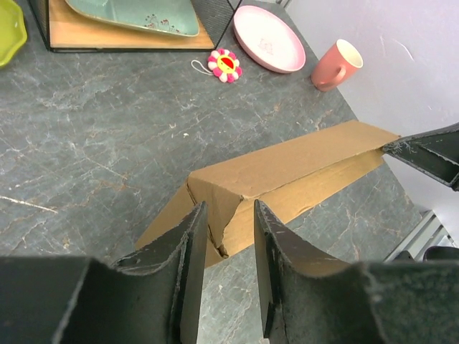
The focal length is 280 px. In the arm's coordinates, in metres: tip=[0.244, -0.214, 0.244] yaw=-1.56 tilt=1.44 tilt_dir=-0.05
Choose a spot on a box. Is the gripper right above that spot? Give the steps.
Box: at (292, 175)
Spot straight below the gripper: (141, 281)
Gap right in the image ≈ 0.058 m
Gap up in the image ≈ 0.044 m
Image right, in the arm's axes = (cos(yaw), sin(yaw)) = (cos(-1.56), sin(-1.56)) = (0.011, -1.000)
Image up, in the arm's axes = (-sin(yaw), cos(yaw)) = (1.000, 0.011)
Move = gap right × image right + gap up × image up = 0.058 × (0.011, -1.000) + 0.044 × (1.000, 0.011) = (0.045, -0.058) m
Goal = tip + move = (0.244, -0.214) + (0.045, -0.058) = (0.289, -0.272) m
Length of the move = √(0.045² + (-0.058)²) = 0.073 m
Lined up (within 0.02 m)? 0.073 ≥ 0.02, so no
